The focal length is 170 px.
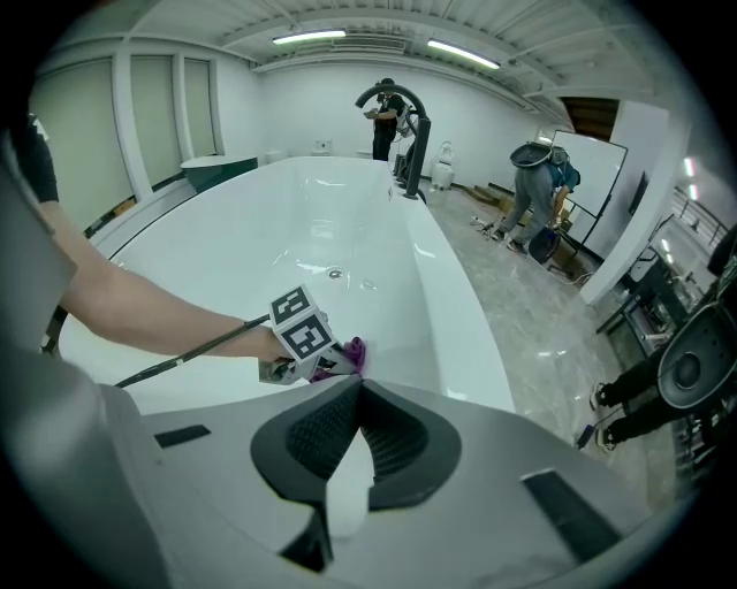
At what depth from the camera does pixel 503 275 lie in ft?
3.997

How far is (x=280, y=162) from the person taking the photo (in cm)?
84.4

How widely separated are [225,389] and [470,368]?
26.18 inches

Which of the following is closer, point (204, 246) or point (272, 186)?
point (204, 246)

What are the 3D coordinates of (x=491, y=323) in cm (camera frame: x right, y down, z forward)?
(74.3, 18.2, 87.0)

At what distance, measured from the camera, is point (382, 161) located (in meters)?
1.007

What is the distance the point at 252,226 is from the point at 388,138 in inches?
90.79

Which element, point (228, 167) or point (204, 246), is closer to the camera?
point (204, 246)

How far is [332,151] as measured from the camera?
10.570 feet

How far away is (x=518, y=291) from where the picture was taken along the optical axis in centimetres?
109.4

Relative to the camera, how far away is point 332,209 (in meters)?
1.134

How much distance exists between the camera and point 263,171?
70.1cm

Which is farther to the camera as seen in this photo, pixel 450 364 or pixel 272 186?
pixel 272 186

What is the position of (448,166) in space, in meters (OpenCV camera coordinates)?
(1.861, -2.757, 3.080)

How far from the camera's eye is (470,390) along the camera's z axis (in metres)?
0.111

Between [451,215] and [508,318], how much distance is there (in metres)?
1.650

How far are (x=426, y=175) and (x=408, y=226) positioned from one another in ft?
14.366

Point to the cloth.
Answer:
[352, 352]
